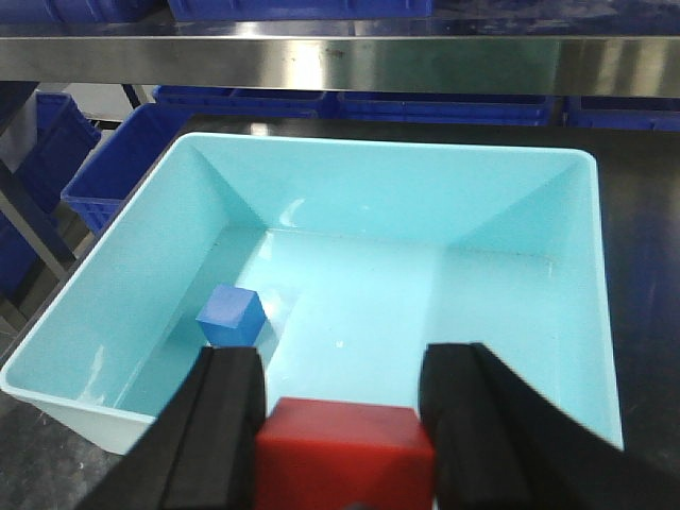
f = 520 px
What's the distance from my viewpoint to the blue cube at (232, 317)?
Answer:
about 379 mm
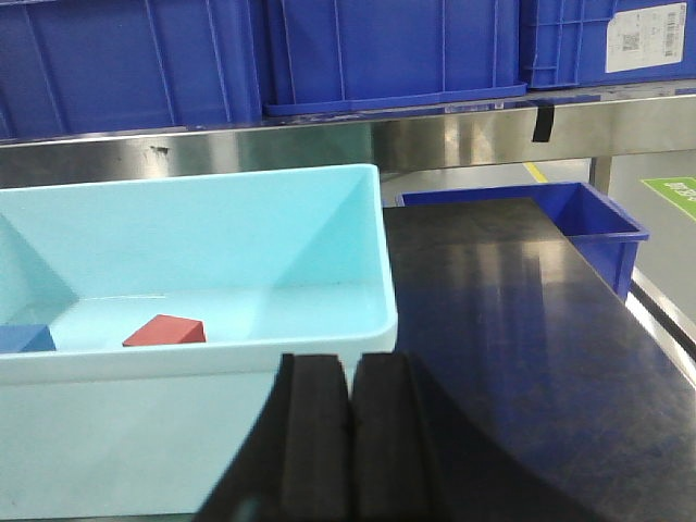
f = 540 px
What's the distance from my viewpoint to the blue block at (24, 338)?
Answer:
about 347 mm
